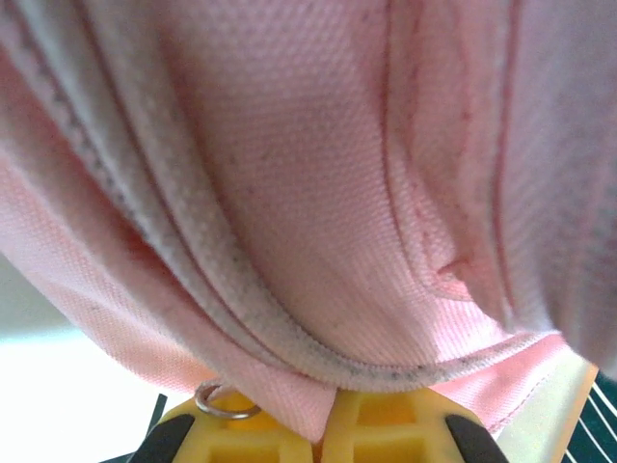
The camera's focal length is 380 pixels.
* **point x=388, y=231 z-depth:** 65 millimeters
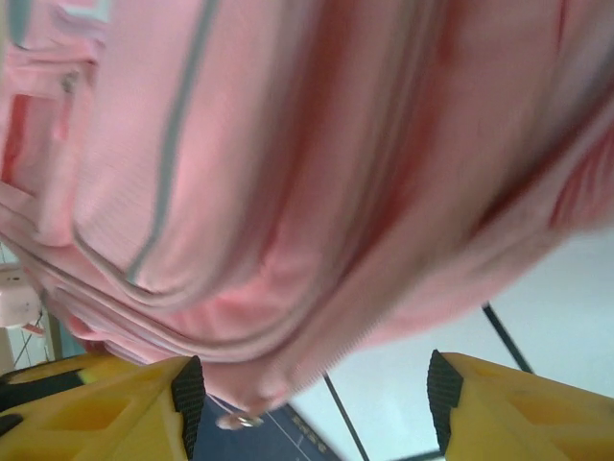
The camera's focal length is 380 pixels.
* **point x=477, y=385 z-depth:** 71 millimeters
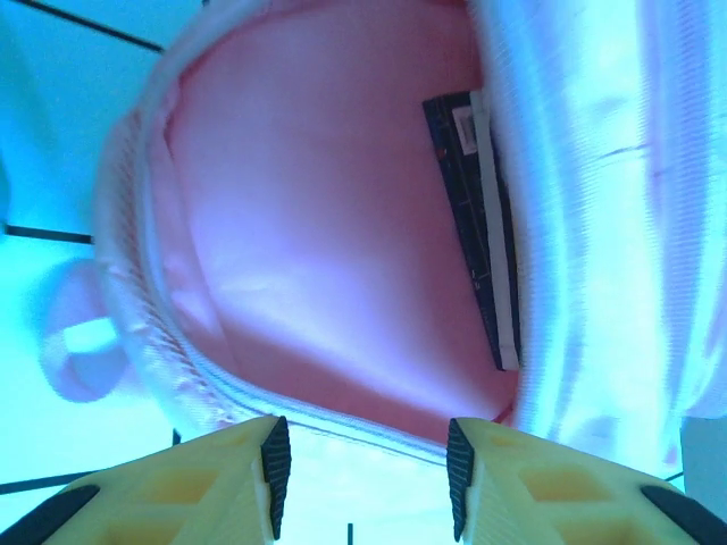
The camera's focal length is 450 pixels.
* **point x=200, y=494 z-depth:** 72 millimeters
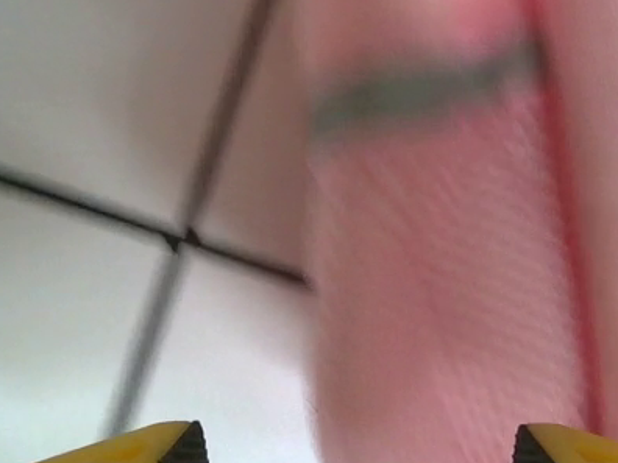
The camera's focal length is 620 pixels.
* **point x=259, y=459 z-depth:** 155 millimeters
